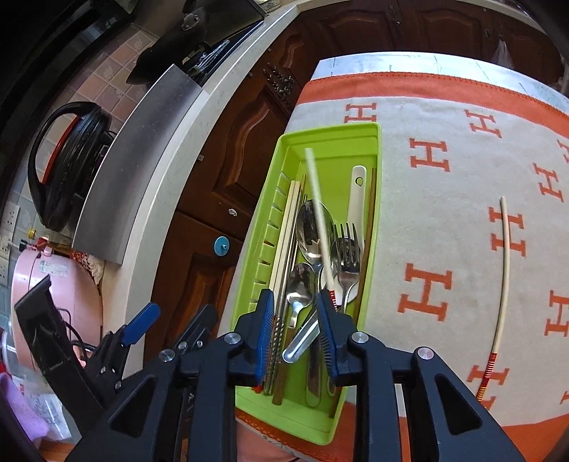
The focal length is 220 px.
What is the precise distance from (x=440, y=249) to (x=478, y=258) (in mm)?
42

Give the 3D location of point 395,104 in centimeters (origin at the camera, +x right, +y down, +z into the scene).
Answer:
(13.9, -19.1, 23.1)

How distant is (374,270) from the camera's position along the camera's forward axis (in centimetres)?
19.2

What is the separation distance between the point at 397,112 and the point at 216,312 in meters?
0.31

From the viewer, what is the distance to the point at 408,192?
0.645 feet

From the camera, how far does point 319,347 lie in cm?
18.8

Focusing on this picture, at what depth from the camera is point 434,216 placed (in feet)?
0.58

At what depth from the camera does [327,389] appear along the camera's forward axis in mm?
173

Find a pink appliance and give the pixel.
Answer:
(53, 284)

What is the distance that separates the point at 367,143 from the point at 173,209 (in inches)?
10.39

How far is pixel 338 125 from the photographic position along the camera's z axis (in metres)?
0.20

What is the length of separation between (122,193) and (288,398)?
34.3 cm

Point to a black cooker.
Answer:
(71, 160)

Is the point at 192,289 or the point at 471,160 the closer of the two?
the point at 471,160

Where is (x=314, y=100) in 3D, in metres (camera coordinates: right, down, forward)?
(0.033, -0.233, 0.299)

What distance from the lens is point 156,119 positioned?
260 mm

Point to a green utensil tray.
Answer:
(377, 149)

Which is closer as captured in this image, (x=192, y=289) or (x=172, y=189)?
(x=172, y=189)

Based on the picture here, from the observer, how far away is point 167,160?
0.869 ft

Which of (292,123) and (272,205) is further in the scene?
(292,123)

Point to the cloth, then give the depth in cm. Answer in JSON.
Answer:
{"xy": [462, 199], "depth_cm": 16.6}
